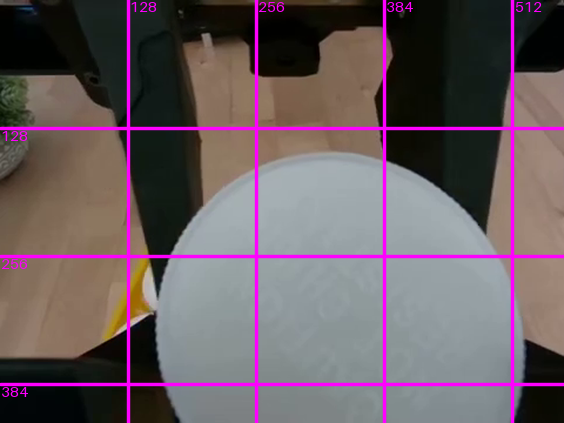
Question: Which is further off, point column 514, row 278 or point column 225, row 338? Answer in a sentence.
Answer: Of point column 514, row 278 and point column 225, row 338, the one with the larger depth is point column 514, row 278.

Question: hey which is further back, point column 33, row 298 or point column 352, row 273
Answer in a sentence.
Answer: Of point column 33, row 298 and point column 352, row 273, the one with the larger depth is point column 33, row 298.

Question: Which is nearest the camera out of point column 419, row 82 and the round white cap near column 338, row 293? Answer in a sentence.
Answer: Of point column 419, row 82 and the round white cap near column 338, row 293, the one in front from the camera's view is the round white cap near column 338, row 293.

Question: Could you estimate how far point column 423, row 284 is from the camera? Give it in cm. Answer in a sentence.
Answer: The z-distance from the camera to point column 423, row 284 is 5.3 centimeters.

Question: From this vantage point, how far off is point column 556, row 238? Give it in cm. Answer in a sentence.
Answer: The distance between the lens and point column 556, row 238 is 27.4 centimeters.

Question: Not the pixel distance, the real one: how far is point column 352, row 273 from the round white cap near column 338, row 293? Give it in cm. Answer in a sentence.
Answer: From point column 352, row 273 to the round white cap near column 338, row 293 it is 0.3 centimeters.

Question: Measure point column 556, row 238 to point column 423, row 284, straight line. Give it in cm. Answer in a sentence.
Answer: The direct distance between point column 556, row 238 and point column 423, row 284 works out to 28.2 centimeters.

